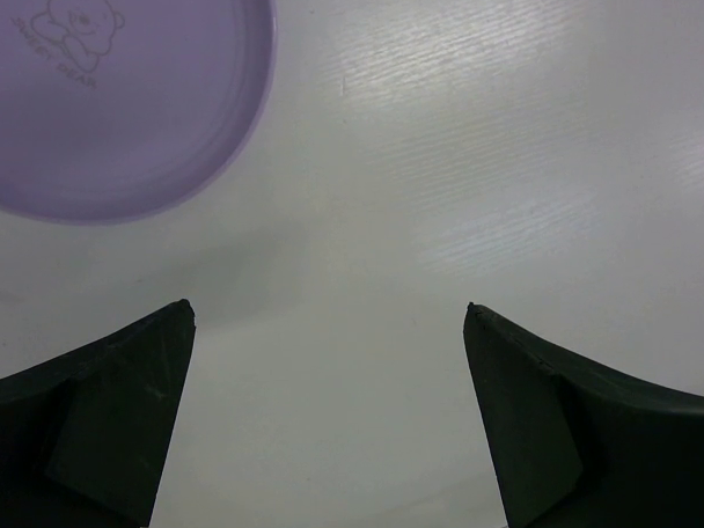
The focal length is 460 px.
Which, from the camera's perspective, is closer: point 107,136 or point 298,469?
point 107,136

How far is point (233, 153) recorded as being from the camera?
252 millimetres

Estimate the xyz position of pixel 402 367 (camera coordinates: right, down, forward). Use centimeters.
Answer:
(3.8, 7.8, 34.0)

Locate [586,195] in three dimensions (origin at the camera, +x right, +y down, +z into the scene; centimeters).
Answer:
(16.6, -4.9, 31.9)

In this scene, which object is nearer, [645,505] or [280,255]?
[645,505]

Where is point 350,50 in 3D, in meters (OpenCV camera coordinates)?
(-0.001, -0.122, 0.257)

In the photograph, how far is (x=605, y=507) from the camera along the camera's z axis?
0.240 ft

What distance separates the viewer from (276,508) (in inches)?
14.32

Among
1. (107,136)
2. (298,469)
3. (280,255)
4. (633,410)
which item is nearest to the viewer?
(633,410)

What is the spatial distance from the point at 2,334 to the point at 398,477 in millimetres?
306

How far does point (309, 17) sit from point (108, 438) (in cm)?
23.2

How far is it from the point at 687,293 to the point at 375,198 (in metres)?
0.279

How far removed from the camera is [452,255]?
1.035ft

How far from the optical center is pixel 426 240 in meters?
0.308

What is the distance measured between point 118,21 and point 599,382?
0.263m

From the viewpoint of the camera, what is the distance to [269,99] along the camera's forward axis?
258mm

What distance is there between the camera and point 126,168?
252 mm

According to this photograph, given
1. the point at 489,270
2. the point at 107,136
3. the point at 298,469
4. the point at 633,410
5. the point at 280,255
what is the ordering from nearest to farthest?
the point at 633,410 → the point at 107,136 → the point at 280,255 → the point at 489,270 → the point at 298,469

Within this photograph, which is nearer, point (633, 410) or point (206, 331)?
point (633, 410)

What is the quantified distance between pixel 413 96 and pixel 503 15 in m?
0.071

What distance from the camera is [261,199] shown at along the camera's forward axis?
10.91 inches

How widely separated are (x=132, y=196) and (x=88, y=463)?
0.199 m

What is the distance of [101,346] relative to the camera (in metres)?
0.103
